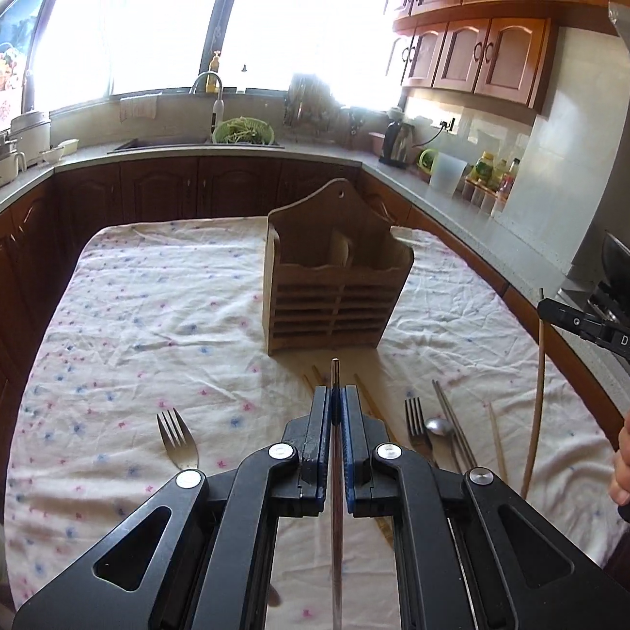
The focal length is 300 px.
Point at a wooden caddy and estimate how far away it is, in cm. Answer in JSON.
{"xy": [336, 286], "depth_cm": 29.9}
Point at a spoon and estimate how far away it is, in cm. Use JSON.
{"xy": [439, 428], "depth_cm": 29.7}
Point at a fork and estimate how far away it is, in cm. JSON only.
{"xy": [415, 422], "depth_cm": 29.4}
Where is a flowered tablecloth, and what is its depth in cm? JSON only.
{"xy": [162, 301], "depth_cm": 35.9}
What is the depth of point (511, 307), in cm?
60.3
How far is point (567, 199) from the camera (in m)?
0.65
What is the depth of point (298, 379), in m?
0.32
